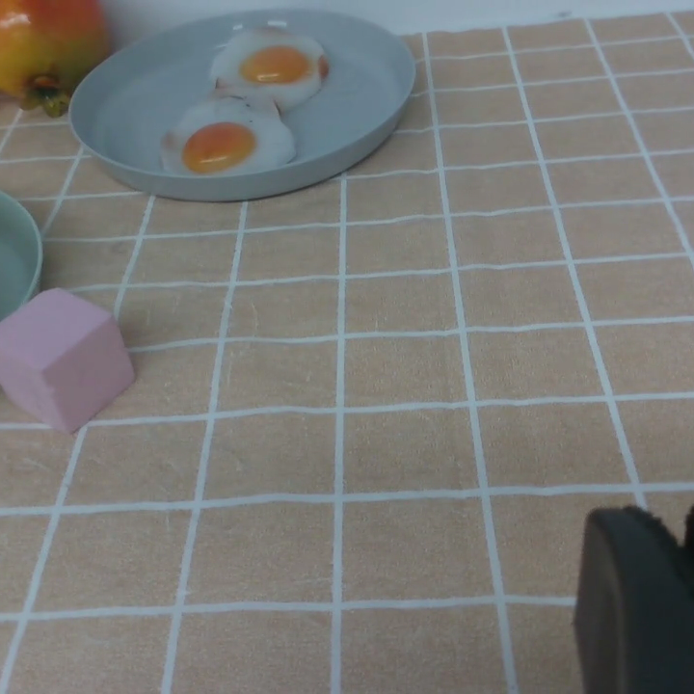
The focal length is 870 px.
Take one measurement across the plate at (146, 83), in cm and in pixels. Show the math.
Actual size ≈ 18.3 cm
Edge pixels: (75, 134), (415, 77)
Size in the image = sqrt((415 - 75)^2 + (134 - 77)^2) = 345 px
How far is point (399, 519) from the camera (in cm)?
28.0
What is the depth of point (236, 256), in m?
0.395
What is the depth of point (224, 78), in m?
0.503
